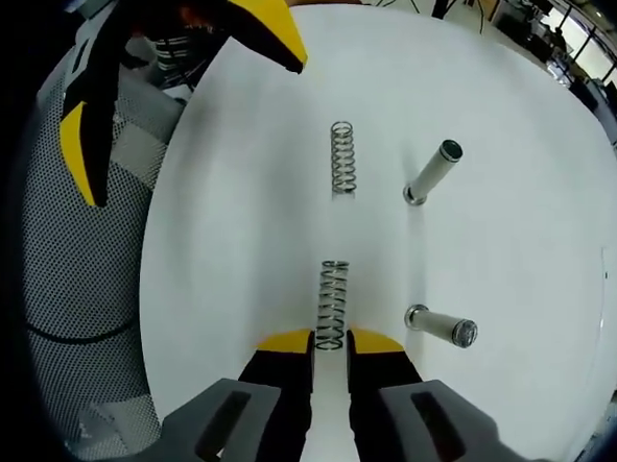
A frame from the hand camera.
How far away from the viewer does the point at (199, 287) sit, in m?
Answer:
It's 0.136 metres away.
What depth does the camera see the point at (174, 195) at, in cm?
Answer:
I'd say 15.9 centimetres.
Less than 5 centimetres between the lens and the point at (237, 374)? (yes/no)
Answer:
No.
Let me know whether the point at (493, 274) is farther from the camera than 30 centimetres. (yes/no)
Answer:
No.
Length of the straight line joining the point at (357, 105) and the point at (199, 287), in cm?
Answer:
Approximately 18.5 centimetres.
